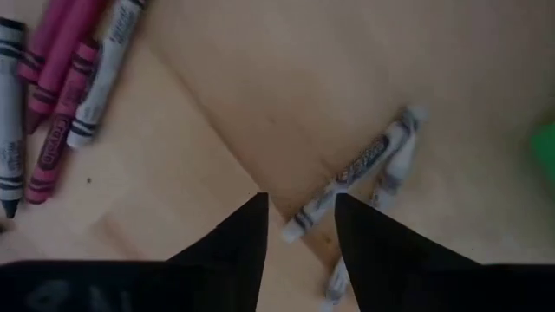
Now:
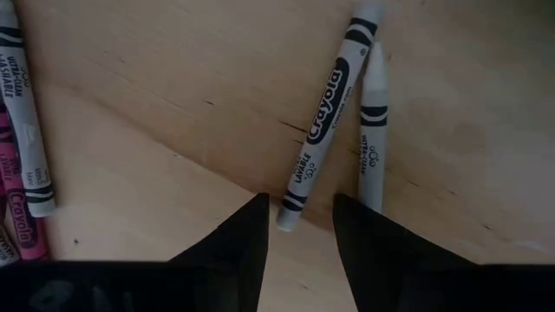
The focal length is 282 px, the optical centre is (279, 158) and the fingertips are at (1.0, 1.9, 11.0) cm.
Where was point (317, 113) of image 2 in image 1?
[353, 165]
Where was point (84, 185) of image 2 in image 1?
[126, 136]
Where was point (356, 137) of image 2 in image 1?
[370, 192]
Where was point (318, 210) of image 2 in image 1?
[317, 237]
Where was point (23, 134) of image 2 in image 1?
[104, 76]
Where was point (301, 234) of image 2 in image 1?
[297, 253]
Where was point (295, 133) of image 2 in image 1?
[326, 172]
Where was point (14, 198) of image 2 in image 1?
[60, 122]
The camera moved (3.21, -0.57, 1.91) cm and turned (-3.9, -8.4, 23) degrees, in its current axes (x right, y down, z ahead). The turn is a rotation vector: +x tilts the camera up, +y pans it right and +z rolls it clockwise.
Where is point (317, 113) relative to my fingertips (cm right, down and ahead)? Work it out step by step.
In image 1: (353, 165)
Lens distortion: small
Corrected for the turn = (353, 165) rotated by (3.9, 8.4, -23) degrees = (391, 107)
Parallax in x = 391 - 317 = 74 px
Pixels from centre = 391 - 279 = 112 px
Depth = (focal length · move right - pixels from centre · move ahead) / parallax = (282 · 3.21 - 112 · 1.91) / 74 = (905.22 - 213.92) / 74 = 691.3 / 74 = 9.3 cm
Right of the camera = (x - centre x) · depth / focal length = (317 - 279) · 9.3 / 282 = 1.3 cm
Down from the camera = (y - centre y) · depth / focal length = (113 - 158) · 9.3 / 282 = -1.5 cm
From the fingertips = (right, down, depth) - fingertips = (1.3, -1.5, 9.3) - (1.0, 1.9, 11.0) = (0.3, -3.4, -1.7) cm
Between the fingers? no
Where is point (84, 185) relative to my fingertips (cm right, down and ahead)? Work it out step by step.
In image 1: (126, 136)
Lens distortion: small
Corrected for the turn = (126, 136) rotated by (3.9, 8.4, -23) degrees = (175, 169)
Parallax in x = 175 - 84 = 91 px
Pixels from centre = 175 - 279 = -104 px
Depth = (focal length · move right - pixels from centre · move ahead) / parallax = (282 · 3.21 - (-104) · 1.91) / 91 = (905.22 - (-198.64)) / 91 = 1103.86 / 91 = 12.1 cm
Right of the camera = (x - centre x) · depth / focal length = (84 - 279) · 12.1 / 282 = -8.4 cm
Down from the camera = (y - centre y) · depth / focal length = (185 - 158) · 12.1 / 282 = 1.2 cm
From the fingertips = (right, down, depth) - fingertips = (-8.4, 1.2, 12.1) - (1.0, 1.9, 11.0) = (-9.4, -0.7, 1.1) cm
Between the fingers? no
